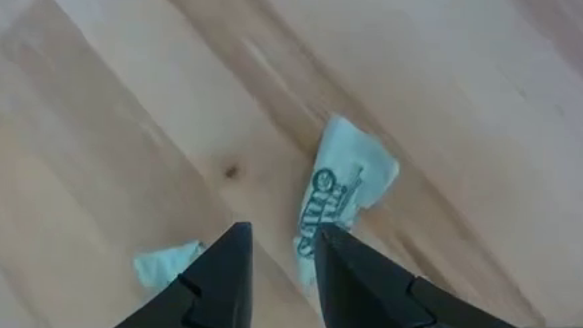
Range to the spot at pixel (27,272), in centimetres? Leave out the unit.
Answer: 16.4
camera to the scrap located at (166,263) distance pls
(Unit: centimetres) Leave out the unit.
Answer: 15.0
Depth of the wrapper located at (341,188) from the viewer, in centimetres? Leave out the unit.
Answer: 14.6
